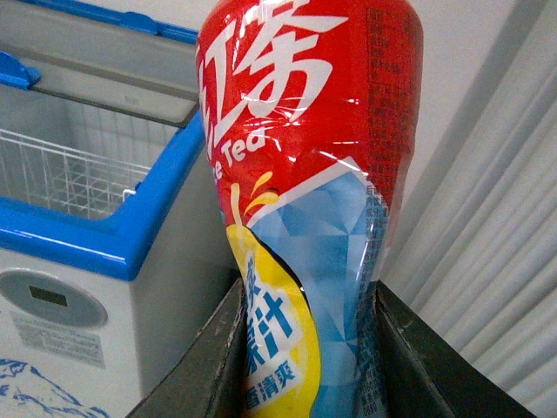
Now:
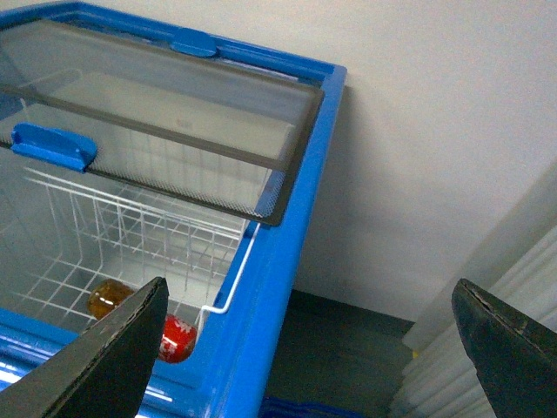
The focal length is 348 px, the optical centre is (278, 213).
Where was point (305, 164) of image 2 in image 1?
hidden
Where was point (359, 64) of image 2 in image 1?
hidden
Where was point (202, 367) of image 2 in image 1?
[117, 219]
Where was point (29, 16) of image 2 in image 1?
out of view
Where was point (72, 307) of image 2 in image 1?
hidden
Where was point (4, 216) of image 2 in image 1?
out of view
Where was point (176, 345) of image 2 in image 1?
hidden
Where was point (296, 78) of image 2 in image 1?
hidden
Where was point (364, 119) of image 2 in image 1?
hidden
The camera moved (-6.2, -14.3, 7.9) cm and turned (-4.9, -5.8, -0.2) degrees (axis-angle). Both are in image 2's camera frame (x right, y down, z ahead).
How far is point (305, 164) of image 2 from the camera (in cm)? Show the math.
Same point in image 1: hidden, so can't triangulate
Estimated depth: about 37.9 cm
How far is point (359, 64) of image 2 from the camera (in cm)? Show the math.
Same point in image 1: hidden, so can't triangulate
Estimated depth: about 61.5 cm
